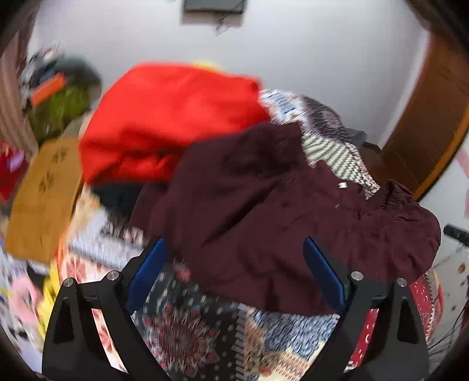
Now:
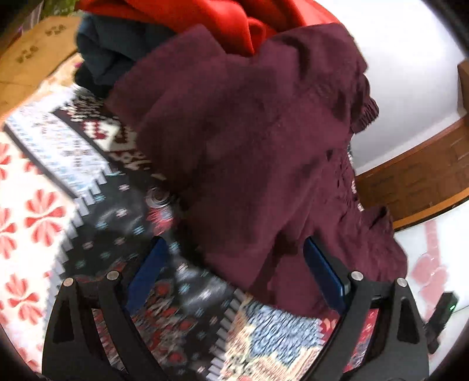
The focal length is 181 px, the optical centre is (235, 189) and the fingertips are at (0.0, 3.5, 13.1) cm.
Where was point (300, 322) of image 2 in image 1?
[314, 320]
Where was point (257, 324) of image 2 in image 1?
[268, 327]
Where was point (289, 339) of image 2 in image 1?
[303, 336]
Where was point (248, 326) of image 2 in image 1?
[260, 329]
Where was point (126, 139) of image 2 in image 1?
[147, 236]
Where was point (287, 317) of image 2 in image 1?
[297, 318]
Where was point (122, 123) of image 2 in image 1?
[144, 228]
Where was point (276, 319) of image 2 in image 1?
[286, 321]
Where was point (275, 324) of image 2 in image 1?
[287, 325]
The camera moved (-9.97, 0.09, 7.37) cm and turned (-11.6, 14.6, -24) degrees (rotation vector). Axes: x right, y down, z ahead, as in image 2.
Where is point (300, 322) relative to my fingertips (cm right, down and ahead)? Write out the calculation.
Match in image 1: (314, 320)
Lens distortion: too large to triangulate
Depth by eye ≈ 16.9 cm
Right of the camera ≈ 8.2 cm
Down from the camera ≈ 16.7 cm
From the fingertips = (right, down, depth) - fingertips = (8.2, 16.7, 16.9) - (0.0, 3.5, 13.1) = (8.2, 13.2, 3.8) cm
Between the fingers? no
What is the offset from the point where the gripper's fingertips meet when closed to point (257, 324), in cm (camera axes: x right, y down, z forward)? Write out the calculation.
Match in image 1: (268, 327)
Lens distortion: too large to triangulate
Depth by eye ≈ 14.2 cm
Right of the camera ≈ 2.2 cm
Down from the camera ≈ 13.5 cm
From the fingertips = (right, down, depth) - fingertips = (2.2, 13.5, 14.2) - (0.0, 3.5, 13.1) = (2.2, 10.0, 1.1) cm
Between the fingers? no
